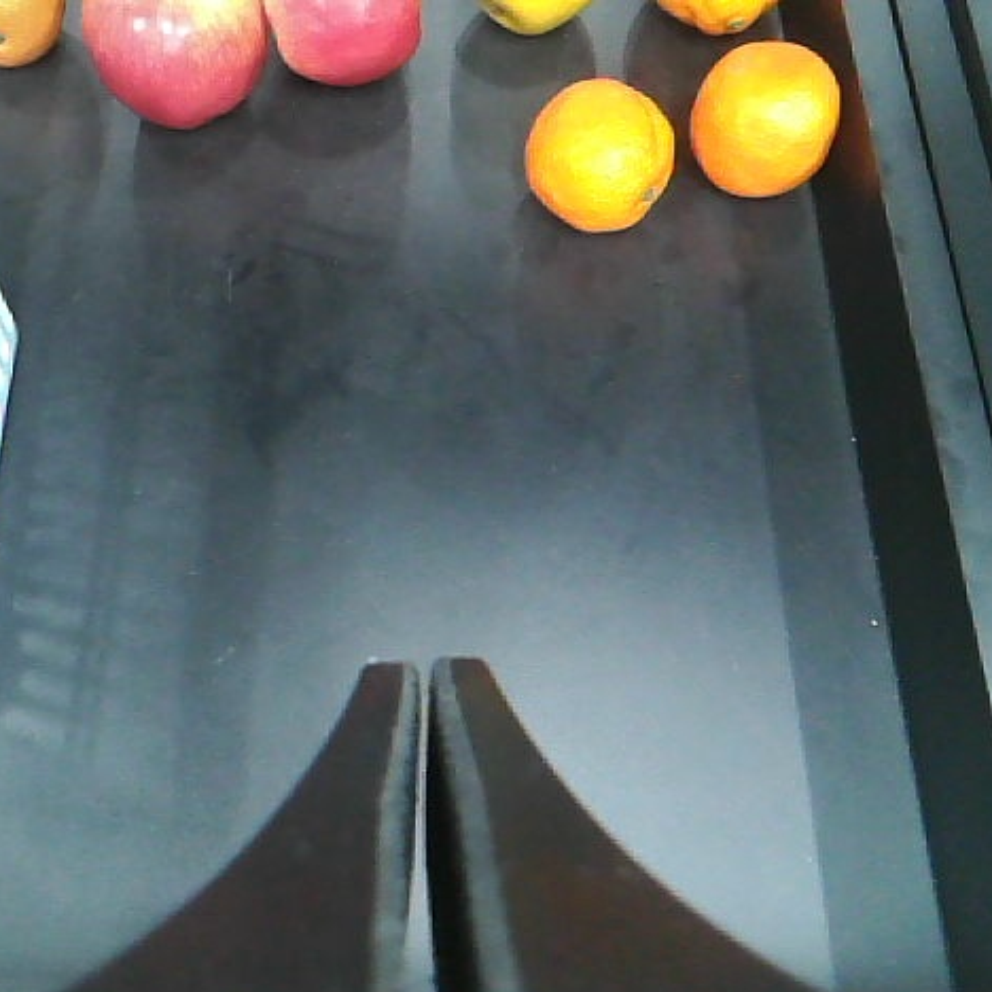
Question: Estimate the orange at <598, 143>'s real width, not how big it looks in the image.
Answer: 0.073 m

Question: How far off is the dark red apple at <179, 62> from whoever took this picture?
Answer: 0.529 m

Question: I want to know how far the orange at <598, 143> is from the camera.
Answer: 0.508 m

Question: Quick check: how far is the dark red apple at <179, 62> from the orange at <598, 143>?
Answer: 0.213 m

